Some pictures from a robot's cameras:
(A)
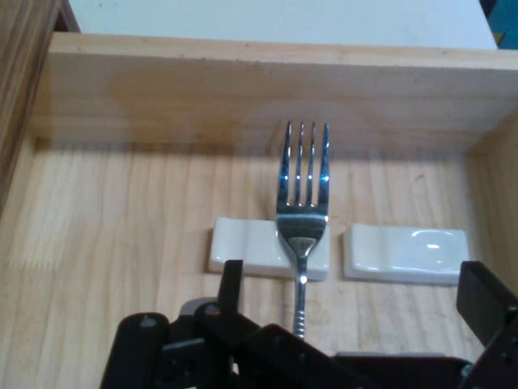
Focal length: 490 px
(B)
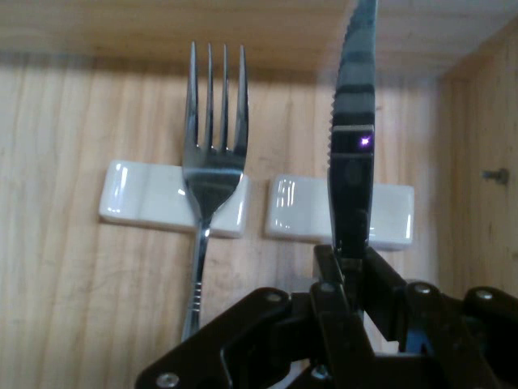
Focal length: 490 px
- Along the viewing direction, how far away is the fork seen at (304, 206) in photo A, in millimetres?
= 304
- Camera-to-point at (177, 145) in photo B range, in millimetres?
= 273
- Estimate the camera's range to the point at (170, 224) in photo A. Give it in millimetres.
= 321
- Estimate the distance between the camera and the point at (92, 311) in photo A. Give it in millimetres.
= 294
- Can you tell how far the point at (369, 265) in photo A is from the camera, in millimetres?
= 300
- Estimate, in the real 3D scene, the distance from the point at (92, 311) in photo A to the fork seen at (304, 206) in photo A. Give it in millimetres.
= 143
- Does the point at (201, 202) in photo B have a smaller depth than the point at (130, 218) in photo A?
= Yes.
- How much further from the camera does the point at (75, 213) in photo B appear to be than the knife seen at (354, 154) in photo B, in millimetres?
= 101
